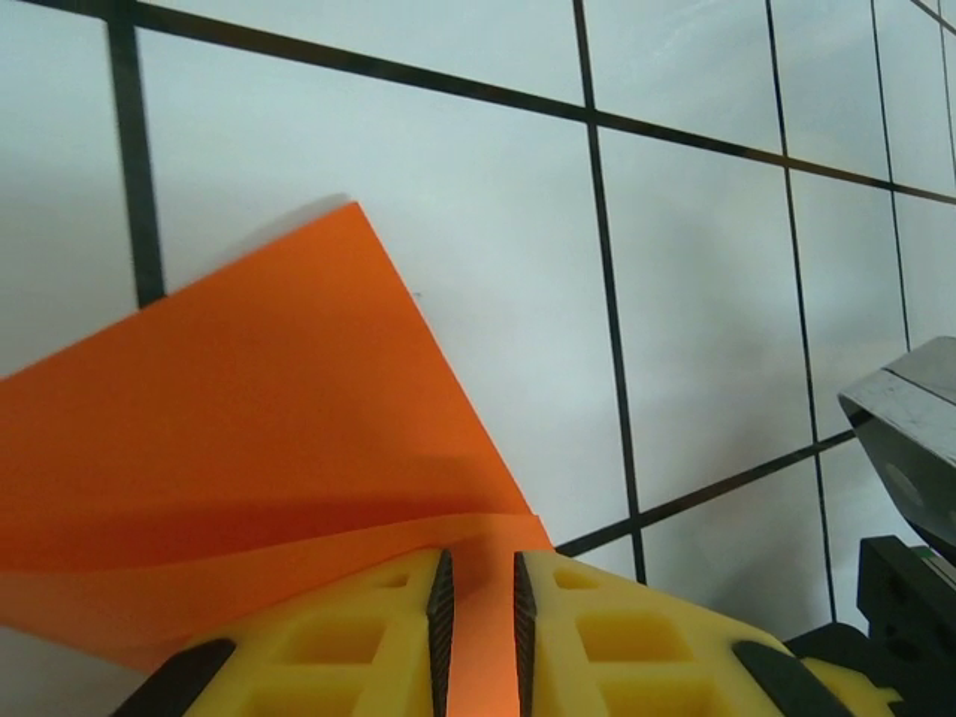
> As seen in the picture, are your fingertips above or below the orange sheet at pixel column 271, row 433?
below
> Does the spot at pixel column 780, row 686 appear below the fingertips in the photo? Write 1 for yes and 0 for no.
1
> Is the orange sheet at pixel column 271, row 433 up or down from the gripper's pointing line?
up
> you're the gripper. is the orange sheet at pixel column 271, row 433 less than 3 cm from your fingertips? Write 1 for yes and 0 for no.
0
